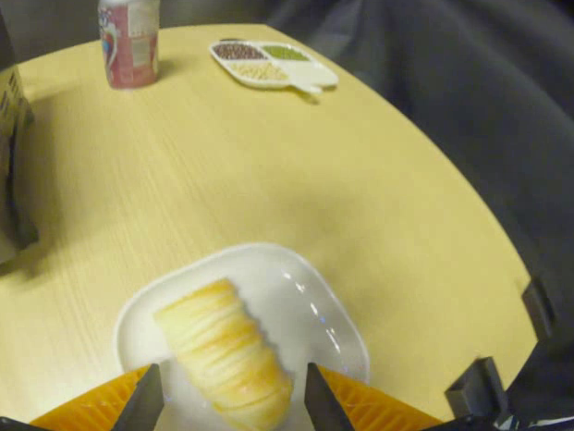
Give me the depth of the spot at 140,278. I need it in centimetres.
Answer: 16.4 cm
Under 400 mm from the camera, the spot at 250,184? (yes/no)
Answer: yes
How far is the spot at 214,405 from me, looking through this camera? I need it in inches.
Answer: 5.1 in
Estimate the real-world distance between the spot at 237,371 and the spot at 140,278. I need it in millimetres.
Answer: 86 mm
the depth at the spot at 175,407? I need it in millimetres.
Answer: 124 mm
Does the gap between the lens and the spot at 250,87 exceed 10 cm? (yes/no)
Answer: yes
